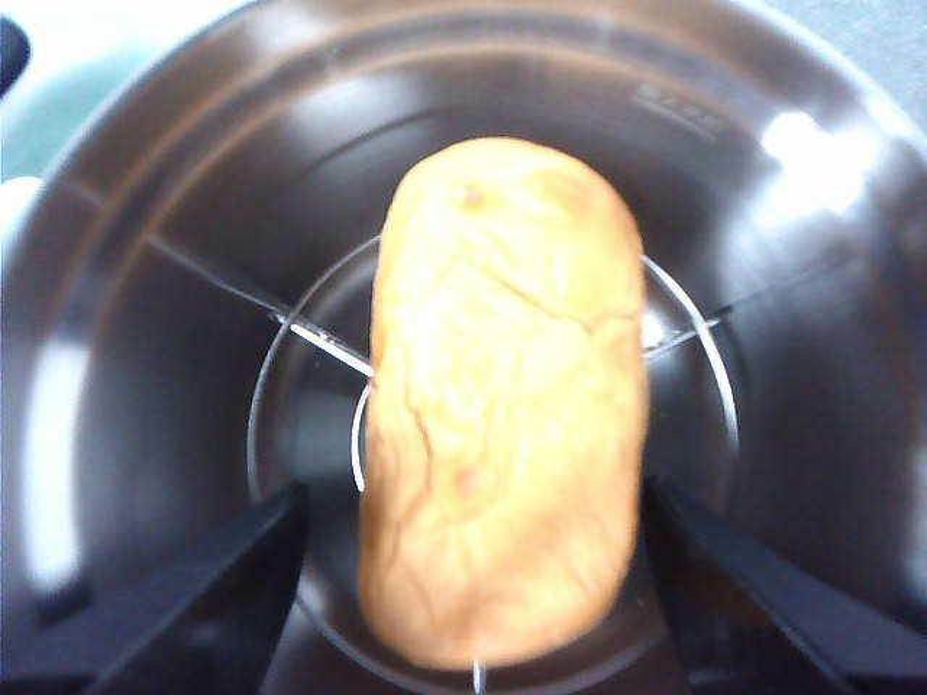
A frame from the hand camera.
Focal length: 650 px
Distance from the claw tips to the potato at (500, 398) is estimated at 3.2 cm.
